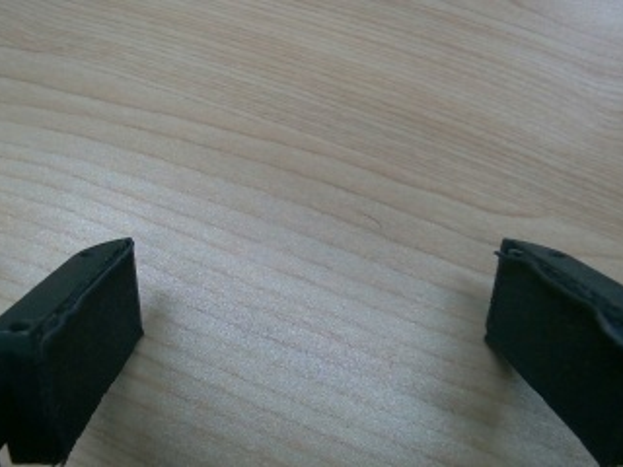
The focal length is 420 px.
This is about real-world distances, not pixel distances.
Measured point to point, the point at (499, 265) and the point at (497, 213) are 3.7 cm apart.
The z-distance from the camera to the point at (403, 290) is 10.6 cm.
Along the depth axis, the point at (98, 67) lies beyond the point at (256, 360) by 3.7 cm.
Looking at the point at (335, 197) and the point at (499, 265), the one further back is the point at (335, 197).
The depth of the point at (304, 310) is 10.2 cm.
